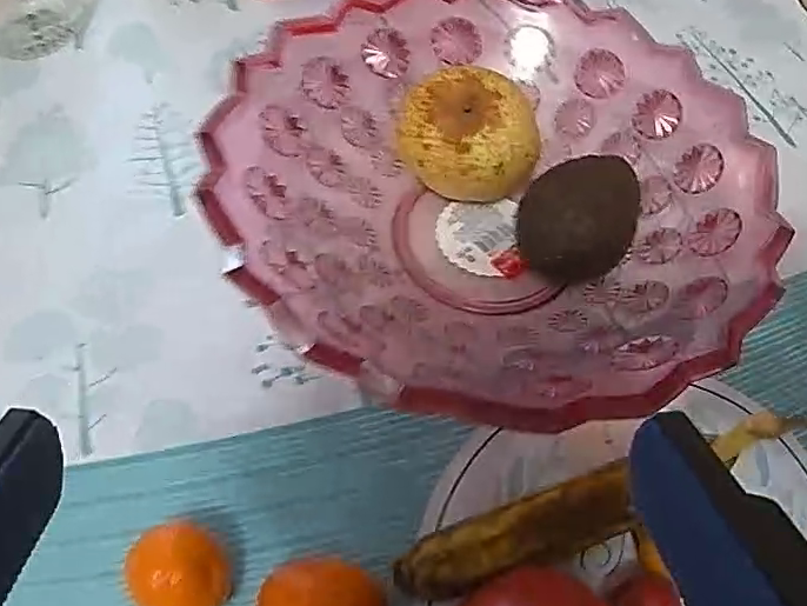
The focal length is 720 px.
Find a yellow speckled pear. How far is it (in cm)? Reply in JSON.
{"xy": [471, 133], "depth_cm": 34.0}
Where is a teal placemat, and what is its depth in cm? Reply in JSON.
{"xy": [107, 503], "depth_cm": 28.4}
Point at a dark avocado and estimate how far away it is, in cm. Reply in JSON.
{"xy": [568, 214], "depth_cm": 31.9}
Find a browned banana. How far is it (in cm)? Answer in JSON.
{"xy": [520, 540], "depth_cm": 23.9}
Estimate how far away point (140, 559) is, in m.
0.236
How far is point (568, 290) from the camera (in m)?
0.346
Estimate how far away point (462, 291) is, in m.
0.350
